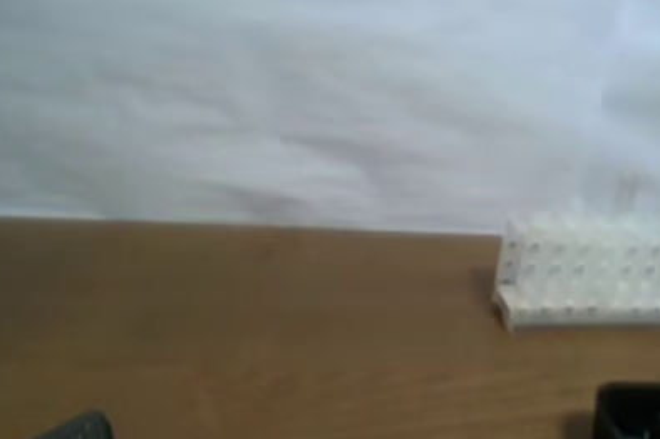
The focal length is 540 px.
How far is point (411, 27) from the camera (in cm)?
55.3
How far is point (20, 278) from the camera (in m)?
0.50
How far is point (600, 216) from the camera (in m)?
0.49
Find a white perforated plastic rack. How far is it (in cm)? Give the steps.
Location: (593, 270)
Opposite edges: (604, 216), (607, 322)
Apparent size = √((607 − 604)² + (322 − 216)²) = 106 px
True size ≈ 9.6 cm
Depth = focal length × true size / apparent size = 540 × 9.6 / 106 = 48.9 cm
